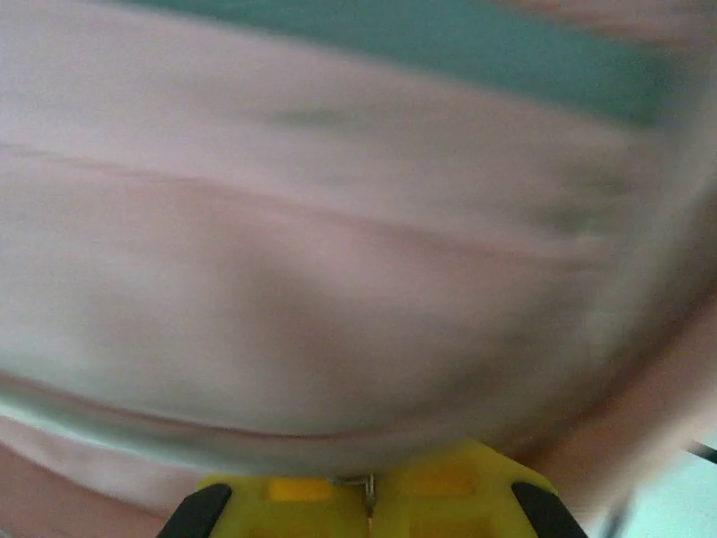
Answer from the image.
Let me know the depth of pixel (429, 446). (Unit: cm) Just the number. 7.3
Taking depth into account, what's the distance between pixel (503, 473) and pixel (332, 90) in cm? Just the number. 6.5
Straight-line distance, pixel (429, 446) to pixel (374, 464) in cm? Just the number. 1.0
distance camera pixel (319, 479)
(Unit: cm) Just the number. 6.8
What's the depth of pixel (503, 473) in this frame in cm? Just the number. 6.5
How far into the scene is pixel (193, 71), counting from the camera in cm? Just the number. 7.5
What's the z-distance of pixel (332, 90) from the camera in cm? Just the number. 7.2
Taking 9 centimetres as the threshold, is pixel (269, 483) beyond it from the camera? no
